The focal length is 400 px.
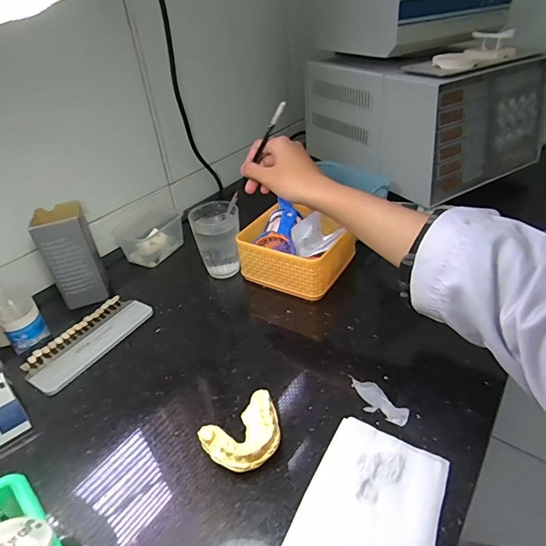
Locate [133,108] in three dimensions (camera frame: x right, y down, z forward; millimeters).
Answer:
(-237, -279, 672)

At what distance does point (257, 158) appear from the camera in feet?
1.628

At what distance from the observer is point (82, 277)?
21.50 inches

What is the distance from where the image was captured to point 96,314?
518mm

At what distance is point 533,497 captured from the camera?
1.577 feet

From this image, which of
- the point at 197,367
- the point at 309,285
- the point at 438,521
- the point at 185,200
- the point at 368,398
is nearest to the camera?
the point at 438,521

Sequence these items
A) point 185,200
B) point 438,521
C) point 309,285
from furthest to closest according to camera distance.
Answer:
point 185,200
point 309,285
point 438,521

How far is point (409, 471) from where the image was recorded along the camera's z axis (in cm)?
32.3

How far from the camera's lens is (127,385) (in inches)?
16.97

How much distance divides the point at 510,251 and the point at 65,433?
1.415 feet

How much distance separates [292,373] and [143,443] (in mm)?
156

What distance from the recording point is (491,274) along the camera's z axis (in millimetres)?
312

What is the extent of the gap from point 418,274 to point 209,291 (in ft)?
0.961

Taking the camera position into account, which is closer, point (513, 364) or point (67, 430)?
point (513, 364)

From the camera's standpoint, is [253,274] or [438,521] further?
[253,274]

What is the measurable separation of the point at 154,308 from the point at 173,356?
8.9 cm

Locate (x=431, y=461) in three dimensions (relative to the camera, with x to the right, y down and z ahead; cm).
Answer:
(13.1, 15.6, 33.0)

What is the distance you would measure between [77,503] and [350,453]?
22.8cm

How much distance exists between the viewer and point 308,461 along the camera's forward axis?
1.129 feet

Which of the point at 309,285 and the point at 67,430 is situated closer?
the point at 67,430

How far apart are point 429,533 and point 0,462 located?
370 millimetres

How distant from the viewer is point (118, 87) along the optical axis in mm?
649

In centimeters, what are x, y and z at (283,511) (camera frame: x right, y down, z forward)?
(0.9, 18.5, 31.4)
